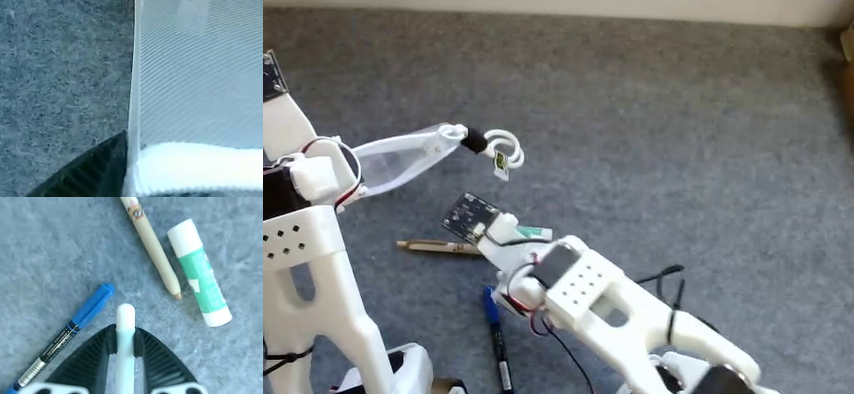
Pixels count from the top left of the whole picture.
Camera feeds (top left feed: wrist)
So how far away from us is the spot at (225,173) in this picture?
11 cm
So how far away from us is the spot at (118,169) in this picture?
12 cm
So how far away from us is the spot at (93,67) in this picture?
27 cm
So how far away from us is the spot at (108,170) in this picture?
12 cm
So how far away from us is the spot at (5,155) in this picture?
26 cm
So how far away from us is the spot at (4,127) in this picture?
26 cm
